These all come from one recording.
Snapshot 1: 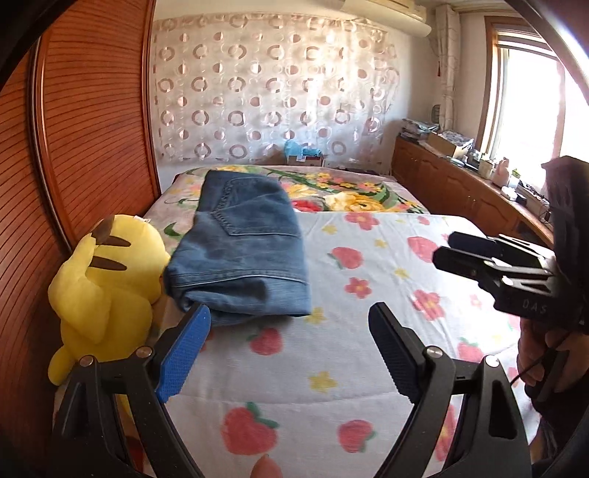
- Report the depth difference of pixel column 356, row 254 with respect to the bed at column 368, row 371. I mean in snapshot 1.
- 0.138 m
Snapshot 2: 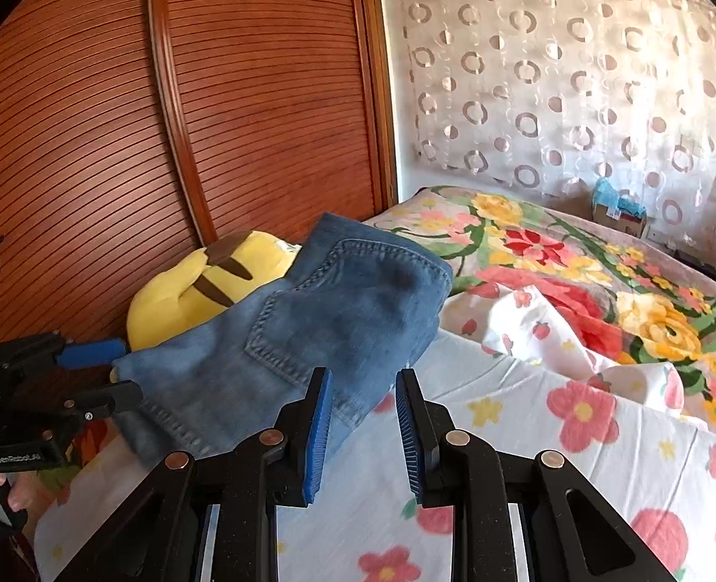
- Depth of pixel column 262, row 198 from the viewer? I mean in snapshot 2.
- 0.783 m
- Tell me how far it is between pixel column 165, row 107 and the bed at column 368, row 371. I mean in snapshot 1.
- 2.156 m
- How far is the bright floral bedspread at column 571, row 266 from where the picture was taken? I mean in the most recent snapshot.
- 0.792 m
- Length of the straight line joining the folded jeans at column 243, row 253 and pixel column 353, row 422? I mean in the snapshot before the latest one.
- 0.199 m
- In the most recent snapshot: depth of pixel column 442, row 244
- 0.895 m
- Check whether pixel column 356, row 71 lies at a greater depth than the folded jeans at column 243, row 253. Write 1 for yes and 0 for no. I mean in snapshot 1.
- 1
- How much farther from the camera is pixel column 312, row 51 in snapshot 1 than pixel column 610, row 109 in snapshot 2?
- 0.293 m
